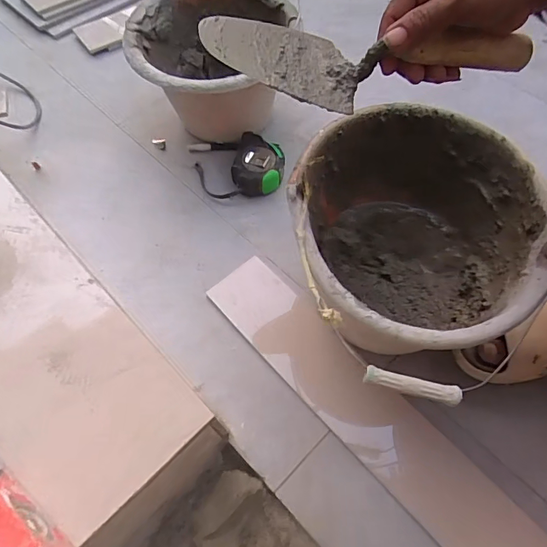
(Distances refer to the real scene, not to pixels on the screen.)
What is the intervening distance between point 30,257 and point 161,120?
1.165ft

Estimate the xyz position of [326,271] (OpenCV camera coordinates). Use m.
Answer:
(0.049, -0.003, 0.389)

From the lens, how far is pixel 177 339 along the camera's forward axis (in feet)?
1.85

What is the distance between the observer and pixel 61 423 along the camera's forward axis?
43.1 centimetres

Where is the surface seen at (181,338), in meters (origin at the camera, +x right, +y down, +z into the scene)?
(-0.115, 0.082, 0.562)

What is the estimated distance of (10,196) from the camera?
1.834 ft

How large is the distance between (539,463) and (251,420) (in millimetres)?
334

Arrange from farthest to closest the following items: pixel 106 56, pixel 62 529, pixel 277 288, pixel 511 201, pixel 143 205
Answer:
pixel 106 56
pixel 143 205
pixel 277 288
pixel 511 201
pixel 62 529

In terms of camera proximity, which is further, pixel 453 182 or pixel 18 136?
pixel 18 136

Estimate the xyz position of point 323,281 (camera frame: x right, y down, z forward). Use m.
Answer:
(0.045, 0.007, 0.388)

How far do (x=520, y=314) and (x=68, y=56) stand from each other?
90.5cm

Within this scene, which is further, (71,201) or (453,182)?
(71,201)

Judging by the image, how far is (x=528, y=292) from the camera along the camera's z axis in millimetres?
386

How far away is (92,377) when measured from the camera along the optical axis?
17.59 inches

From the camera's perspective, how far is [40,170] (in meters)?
0.71

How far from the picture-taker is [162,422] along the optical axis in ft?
1.42

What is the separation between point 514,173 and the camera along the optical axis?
46.4 cm

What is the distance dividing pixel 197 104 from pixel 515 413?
0.62 metres

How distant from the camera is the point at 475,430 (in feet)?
1.69

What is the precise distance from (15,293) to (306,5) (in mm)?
825

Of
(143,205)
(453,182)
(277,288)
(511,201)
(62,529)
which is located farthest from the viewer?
(143,205)

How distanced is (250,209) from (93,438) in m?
0.38

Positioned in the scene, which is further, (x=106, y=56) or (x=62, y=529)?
(x=106, y=56)
